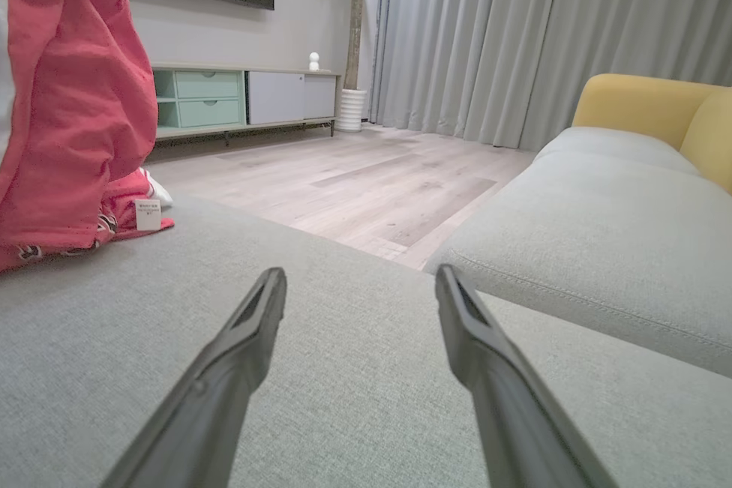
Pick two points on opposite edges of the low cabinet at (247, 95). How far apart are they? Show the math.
True size ~ 36.1 cm
Endpoints: (246, 67), (249, 129)
Size in pixels = sqrt((249 - 246)**2 + (129 - 67)**2) = 62 px
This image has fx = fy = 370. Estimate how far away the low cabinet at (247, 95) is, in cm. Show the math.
Distance from the camera = focal length * true size / size in pixels = 370 * 36.1 / 62 = 215.4 cm
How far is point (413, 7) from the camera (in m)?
3.441
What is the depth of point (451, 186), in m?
2.046
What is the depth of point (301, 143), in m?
2.757
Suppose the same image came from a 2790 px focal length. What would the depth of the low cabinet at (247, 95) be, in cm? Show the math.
Distance from the camera = focal length * true size / size in pixels = 2790 * 36.1 / 62 = 1624.5 cm
